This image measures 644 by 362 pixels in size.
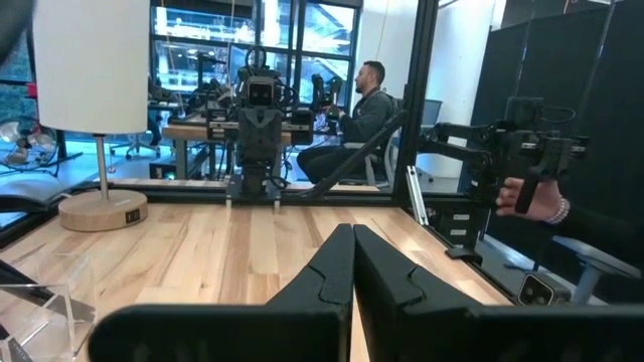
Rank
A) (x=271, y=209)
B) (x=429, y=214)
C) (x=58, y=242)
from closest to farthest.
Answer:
(x=58, y=242) → (x=271, y=209) → (x=429, y=214)

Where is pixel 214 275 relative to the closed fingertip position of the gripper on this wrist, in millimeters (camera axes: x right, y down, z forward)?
(-166, 111, 356)

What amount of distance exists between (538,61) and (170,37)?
3.824 m

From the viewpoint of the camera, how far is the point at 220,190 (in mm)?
779

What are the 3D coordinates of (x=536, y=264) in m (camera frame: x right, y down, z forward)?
(1.460, 0.554, 2.220)

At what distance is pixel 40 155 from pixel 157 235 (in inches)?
151.21

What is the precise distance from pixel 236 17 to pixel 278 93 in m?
3.985

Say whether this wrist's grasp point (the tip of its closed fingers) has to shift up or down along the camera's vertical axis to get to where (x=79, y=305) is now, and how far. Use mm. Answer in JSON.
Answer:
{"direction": "down", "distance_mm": 123}

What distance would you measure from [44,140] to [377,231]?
409.3 centimetres

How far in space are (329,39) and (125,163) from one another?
2975 mm

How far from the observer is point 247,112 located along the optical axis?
0.578 meters

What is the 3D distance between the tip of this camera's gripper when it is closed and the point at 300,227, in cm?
54.5

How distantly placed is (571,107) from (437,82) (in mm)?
2313

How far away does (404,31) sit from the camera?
169.79 inches

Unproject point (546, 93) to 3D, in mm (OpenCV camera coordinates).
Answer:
(1494, -613, 2167)

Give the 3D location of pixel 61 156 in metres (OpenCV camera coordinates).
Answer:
(-2.829, -0.301, 3.483)

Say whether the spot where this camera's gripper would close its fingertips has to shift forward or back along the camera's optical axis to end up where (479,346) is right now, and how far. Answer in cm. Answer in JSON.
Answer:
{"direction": "back", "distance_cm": 7.3}

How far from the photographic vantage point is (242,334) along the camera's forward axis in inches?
1.42

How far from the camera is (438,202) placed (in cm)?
84.0

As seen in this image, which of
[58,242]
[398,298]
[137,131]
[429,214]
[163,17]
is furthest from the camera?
[163,17]

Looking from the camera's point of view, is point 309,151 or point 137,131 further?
point 309,151

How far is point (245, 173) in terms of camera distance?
73.4cm

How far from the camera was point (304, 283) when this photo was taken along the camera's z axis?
6.7 cm

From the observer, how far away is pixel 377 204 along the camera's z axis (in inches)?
32.04

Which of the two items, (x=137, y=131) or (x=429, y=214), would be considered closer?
(x=137, y=131)

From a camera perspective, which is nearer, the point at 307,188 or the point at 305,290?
the point at 305,290

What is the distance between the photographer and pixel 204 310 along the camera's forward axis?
0.116 feet
